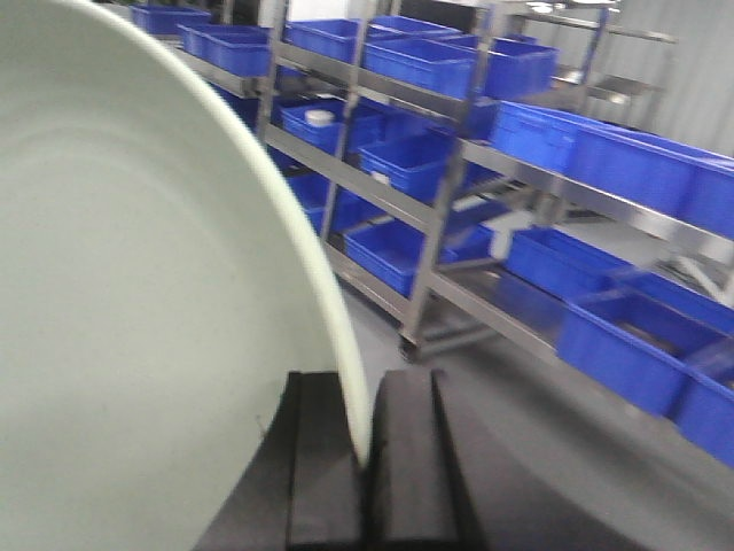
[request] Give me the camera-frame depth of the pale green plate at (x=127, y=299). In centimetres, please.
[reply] 14.9 cm.
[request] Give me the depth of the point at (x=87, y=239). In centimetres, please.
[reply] 15.2 cm.
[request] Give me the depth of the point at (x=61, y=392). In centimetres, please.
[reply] 15.6 cm.
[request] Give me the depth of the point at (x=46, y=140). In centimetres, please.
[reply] 15.3 cm.
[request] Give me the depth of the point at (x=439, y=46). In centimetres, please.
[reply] 220.2 cm.
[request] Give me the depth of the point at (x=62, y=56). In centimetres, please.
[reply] 14.1 cm.
